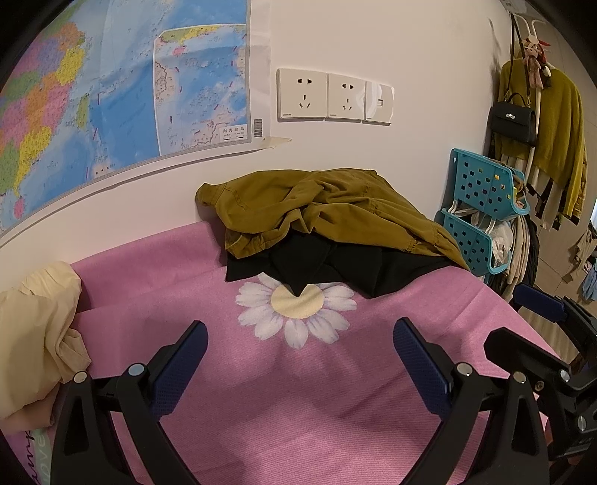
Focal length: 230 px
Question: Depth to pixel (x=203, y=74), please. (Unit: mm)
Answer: 203

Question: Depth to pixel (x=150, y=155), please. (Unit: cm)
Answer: 23.0

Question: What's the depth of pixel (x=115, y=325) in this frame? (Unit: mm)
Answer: 195

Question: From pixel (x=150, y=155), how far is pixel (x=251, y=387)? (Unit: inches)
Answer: 11.4

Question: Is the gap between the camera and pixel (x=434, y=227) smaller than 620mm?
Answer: Yep.

